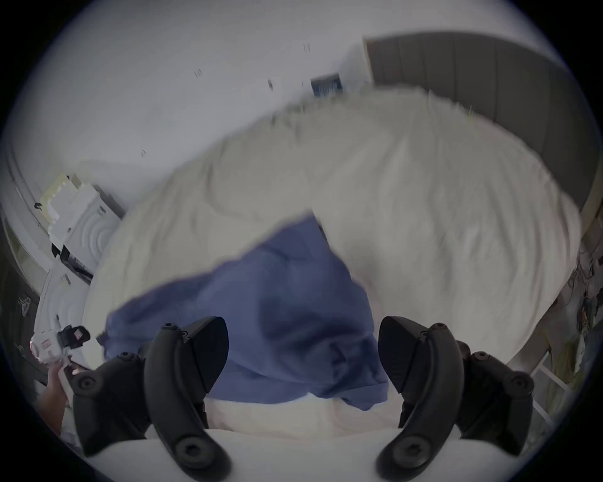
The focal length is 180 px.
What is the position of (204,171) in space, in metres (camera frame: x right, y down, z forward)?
(-0.355, -0.257, 0.562)

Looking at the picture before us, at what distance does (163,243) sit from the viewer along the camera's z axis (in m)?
0.363

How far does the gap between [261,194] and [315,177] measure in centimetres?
11.3

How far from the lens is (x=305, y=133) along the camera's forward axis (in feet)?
1.533

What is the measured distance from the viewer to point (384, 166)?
0.285 m

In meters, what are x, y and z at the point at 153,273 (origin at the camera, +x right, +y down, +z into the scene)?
(-0.339, 0.073, 0.313)

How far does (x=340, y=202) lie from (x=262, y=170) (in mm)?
235

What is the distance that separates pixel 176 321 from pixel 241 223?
0.212 m

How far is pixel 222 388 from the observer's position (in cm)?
15.7

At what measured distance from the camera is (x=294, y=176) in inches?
13.63

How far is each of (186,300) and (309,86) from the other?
1158mm

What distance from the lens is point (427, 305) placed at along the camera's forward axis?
0.512 feet

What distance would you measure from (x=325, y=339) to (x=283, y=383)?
6.9 cm

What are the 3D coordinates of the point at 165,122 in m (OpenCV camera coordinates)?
(-0.858, -0.752, 0.738)

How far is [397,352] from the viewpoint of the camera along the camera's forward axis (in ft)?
0.246

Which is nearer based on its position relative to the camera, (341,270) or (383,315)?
(383,315)

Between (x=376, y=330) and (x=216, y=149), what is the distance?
92.0cm

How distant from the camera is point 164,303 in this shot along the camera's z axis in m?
0.252

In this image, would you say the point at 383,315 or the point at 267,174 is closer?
the point at 383,315

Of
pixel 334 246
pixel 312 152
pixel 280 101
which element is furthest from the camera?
pixel 280 101

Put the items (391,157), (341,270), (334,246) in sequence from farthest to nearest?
(391,157)
(334,246)
(341,270)

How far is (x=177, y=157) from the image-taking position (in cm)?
93.4
